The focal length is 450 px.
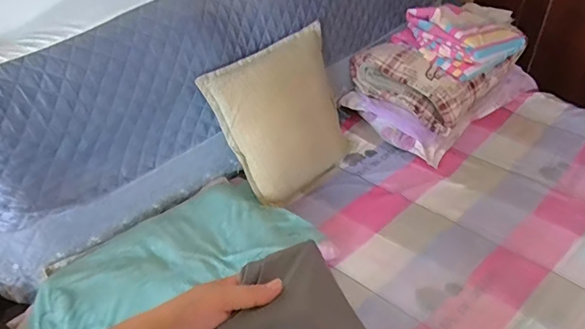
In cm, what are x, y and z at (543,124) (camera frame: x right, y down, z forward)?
(90.3, -14.4, 162.9)

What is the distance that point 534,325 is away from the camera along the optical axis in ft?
3.220

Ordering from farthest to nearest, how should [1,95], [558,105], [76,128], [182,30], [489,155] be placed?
[558,105]
[489,155]
[182,30]
[76,128]
[1,95]

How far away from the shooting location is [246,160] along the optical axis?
119.2cm

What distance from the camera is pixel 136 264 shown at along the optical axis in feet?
3.329

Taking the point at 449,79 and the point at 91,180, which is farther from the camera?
the point at 449,79

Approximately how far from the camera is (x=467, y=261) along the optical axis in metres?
1.094

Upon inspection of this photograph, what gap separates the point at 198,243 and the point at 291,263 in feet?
2.214

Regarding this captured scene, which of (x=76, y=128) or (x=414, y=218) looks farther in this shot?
(x=414, y=218)

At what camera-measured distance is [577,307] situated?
3.326ft

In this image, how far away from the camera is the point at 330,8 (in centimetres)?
141.5

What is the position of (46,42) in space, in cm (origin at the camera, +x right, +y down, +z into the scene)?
(-52.1, -25.8, 96.2)

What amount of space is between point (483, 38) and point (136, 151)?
3.561 ft

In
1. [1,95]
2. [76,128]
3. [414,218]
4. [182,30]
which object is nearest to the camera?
[1,95]

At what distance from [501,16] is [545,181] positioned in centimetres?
103.6

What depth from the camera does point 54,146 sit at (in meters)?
0.945

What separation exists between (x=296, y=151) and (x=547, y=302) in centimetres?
71.5

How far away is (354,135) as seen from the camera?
4.956 ft

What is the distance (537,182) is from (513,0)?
1.276 meters

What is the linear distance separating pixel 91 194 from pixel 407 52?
3.368 feet

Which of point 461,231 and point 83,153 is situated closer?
point 83,153

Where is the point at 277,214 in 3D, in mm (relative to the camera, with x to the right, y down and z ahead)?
(-39, 129, 1168)

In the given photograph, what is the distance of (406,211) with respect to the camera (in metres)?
1.262
